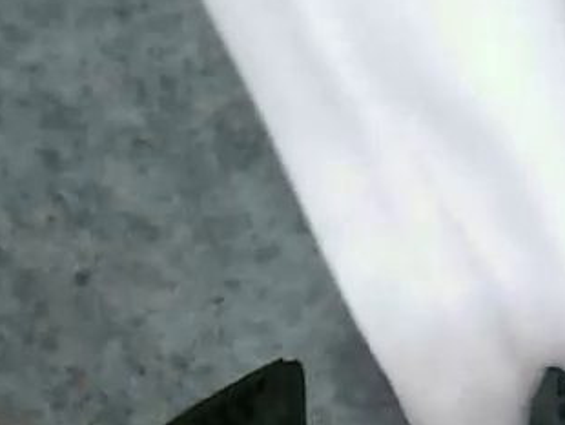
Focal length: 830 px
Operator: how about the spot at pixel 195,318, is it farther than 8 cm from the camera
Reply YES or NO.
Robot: YES
